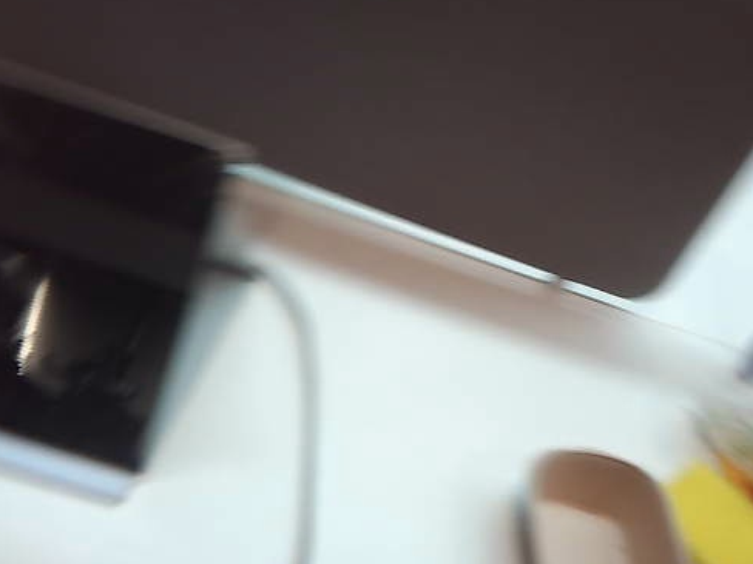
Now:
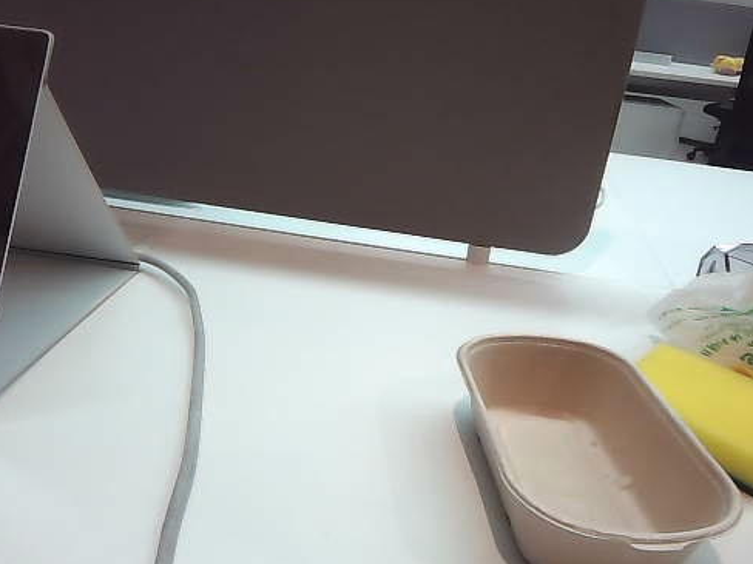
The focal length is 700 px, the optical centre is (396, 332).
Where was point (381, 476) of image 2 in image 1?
out of view
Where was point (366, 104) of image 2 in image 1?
[482, 143]
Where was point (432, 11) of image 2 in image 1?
[567, 79]
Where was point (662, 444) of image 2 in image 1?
out of view
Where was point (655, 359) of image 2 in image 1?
[688, 481]
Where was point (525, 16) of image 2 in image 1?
[656, 102]
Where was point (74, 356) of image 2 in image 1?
[215, 398]
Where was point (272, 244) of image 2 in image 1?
[370, 243]
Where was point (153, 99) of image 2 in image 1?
[279, 97]
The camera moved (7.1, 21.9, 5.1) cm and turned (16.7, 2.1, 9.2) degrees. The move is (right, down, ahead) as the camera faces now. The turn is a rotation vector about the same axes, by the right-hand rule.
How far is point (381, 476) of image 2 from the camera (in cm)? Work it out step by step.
Same point in image 1: out of view, so can't triangulate
Depth by eye ≈ 38.4 cm
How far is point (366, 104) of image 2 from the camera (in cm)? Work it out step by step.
Same point in image 1: (482, 143)
Lens distortion: small
Without the rotation = (482, 143) rotated by (-16.7, -2.1, -9.2) degrees = (439, 342)
Disparity in y = 342 - 104 = 238 px
Pixels from centre = 342 - 332 = 10 px
Depth = (focal length · move down - pixels from centre · move ahead) / disparity = (700 · 21.9 - 10 · 5.1) / 238 = (15330 - 51) / 238 = 15279 / 238 = 64.2 cm
